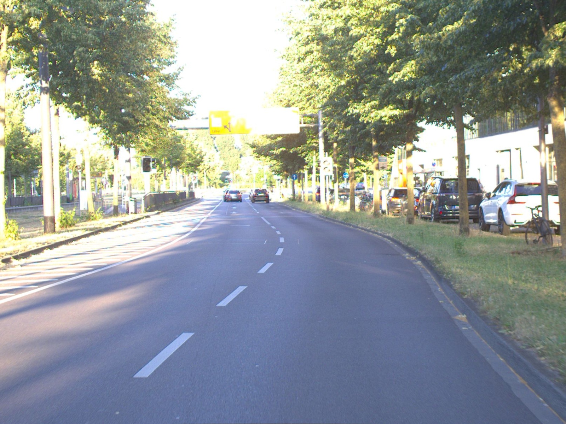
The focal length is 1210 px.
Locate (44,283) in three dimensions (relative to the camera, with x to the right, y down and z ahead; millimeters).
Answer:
(-3590, 1070, 18170)

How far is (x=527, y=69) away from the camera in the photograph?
930 inches

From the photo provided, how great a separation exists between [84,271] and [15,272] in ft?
3.79

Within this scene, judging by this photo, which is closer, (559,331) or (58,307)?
(559,331)

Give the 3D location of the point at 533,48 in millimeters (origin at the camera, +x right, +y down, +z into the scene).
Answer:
(4740, -3074, 23003)

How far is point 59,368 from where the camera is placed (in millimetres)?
9759

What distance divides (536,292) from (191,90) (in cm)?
4845

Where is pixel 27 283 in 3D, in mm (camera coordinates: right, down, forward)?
(-3865, 1079, 18310)

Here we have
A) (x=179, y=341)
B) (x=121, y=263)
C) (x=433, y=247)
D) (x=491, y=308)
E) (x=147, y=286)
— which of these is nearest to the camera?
(x=179, y=341)

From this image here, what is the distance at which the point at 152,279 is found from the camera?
18936mm

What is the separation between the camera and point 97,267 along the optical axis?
70.3 ft

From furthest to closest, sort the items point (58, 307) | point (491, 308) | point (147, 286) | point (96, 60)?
point (96, 60)
point (147, 286)
point (58, 307)
point (491, 308)

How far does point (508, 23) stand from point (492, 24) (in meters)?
0.89

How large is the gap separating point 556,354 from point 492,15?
13840mm

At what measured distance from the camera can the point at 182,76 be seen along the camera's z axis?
61.0 meters

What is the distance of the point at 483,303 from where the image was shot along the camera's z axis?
13.8 meters

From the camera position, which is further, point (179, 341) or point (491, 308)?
point (491, 308)

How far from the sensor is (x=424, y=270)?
21323 millimetres

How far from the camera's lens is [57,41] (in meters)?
36.1

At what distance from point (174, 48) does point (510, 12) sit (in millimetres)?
28667

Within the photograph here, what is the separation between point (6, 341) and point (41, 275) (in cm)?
824

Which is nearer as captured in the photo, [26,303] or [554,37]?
[26,303]

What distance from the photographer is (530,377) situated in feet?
31.2
